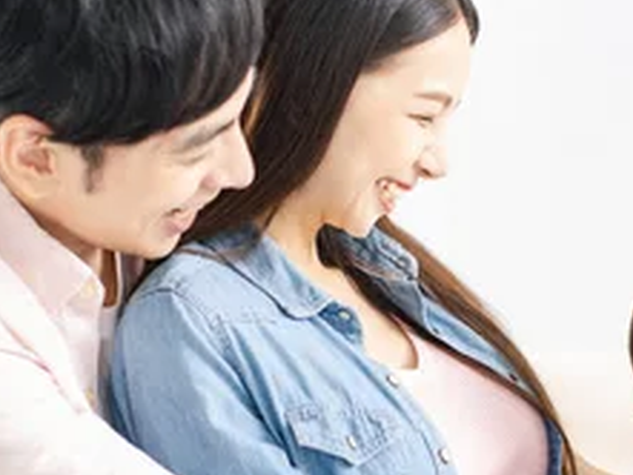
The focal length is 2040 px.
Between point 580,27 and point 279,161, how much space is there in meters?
1.60

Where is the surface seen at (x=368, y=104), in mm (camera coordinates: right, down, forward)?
(45, -116, 1783)

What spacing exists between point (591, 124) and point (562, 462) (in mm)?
1438

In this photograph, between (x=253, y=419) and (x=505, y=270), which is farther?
(x=505, y=270)

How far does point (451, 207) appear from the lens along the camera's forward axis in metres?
3.36

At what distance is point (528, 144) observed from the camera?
11.0 ft

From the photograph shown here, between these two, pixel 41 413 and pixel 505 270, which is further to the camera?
pixel 505 270

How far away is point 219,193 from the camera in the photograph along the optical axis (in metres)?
1.76

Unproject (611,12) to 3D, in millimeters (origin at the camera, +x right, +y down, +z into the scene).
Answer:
(481, -367, 3321)

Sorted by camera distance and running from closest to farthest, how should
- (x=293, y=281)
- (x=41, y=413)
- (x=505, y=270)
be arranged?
(x=41, y=413) → (x=293, y=281) → (x=505, y=270)

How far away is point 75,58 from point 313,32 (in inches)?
12.1

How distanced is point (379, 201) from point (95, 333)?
278 mm

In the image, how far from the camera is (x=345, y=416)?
175 cm

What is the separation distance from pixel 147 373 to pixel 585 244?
5.78 feet

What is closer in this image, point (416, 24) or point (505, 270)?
point (416, 24)

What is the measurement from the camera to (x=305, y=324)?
1.80m

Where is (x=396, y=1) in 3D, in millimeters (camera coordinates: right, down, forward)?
(70, -205, 1783)

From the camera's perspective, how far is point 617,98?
10.9ft

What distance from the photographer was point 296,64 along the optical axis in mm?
1786

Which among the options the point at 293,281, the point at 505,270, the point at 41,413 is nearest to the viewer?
the point at 41,413

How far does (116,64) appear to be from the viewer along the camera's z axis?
1.53 meters

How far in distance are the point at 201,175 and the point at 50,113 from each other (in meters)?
0.14

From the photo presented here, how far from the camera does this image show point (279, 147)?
1814mm
